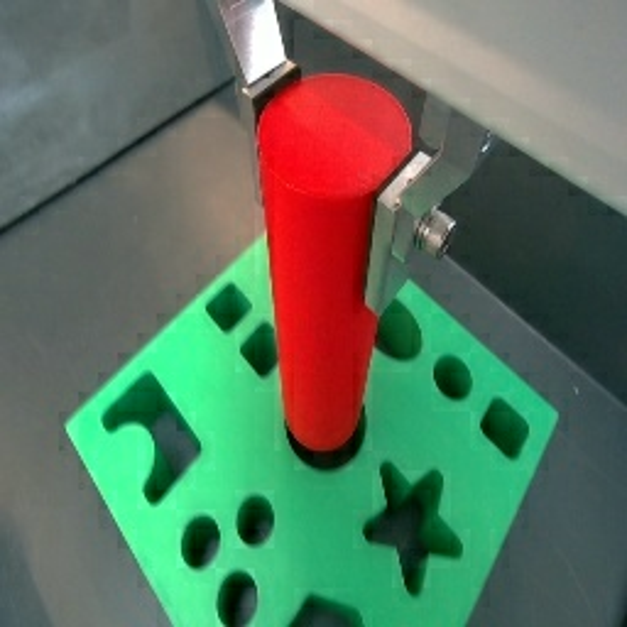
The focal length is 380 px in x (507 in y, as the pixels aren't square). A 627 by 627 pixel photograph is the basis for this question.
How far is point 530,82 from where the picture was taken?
0.07 metres

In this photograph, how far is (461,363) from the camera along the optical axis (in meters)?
0.27

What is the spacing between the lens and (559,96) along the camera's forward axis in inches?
2.47

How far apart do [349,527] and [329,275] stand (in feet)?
0.44

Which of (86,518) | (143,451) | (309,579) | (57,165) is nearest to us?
(309,579)

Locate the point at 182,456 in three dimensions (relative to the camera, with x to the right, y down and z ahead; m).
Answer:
(-0.092, 0.080, 0.284)

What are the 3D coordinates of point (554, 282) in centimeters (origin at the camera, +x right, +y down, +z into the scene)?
(20.6, -1.9, 31.5)

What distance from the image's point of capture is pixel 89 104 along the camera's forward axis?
1.358ft

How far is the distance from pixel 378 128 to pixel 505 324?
10.76 inches

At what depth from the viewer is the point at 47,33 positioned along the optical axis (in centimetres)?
38.8

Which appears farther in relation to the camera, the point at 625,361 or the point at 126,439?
the point at 625,361

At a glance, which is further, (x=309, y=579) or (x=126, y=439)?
(x=126, y=439)

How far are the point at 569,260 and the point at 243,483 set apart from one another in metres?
0.28

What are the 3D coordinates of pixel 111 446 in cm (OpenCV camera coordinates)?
(-12.2, 6.3, 23.7)

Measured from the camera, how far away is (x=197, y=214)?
39.4cm

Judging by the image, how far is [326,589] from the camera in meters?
0.20

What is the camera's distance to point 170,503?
223 millimetres

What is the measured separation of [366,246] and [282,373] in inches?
3.18

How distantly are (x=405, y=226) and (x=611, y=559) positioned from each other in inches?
10.84

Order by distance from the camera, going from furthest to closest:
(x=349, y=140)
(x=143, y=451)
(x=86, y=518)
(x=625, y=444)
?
1. (x=625, y=444)
2. (x=86, y=518)
3. (x=143, y=451)
4. (x=349, y=140)

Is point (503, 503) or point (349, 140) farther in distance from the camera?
point (503, 503)

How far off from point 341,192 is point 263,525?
198 millimetres

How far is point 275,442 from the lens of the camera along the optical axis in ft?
0.79
